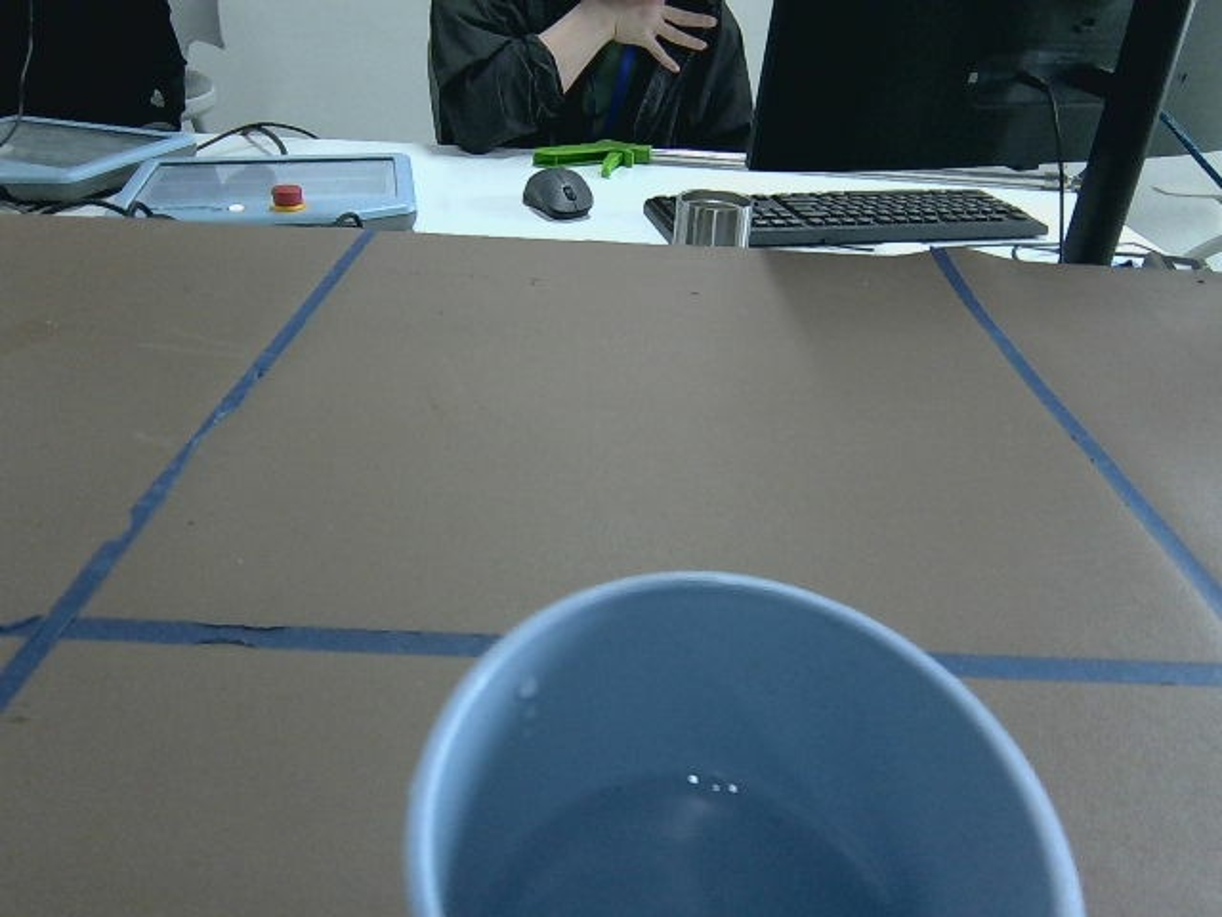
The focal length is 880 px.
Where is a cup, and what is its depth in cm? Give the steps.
Pixel: (711, 218)
Opposite edges: (676, 215), (748, 222)
Apparent span = √((748 − 676)² + (222 − 215)²) = 72 px
Real span ≈ 5.3 cm
Distance from the camera = focal length × real span / apparent span = 880 × 5.3 / 72 = 64.8 cm
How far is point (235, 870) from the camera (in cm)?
21.6
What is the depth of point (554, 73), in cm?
119.3
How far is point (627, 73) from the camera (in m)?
1.26
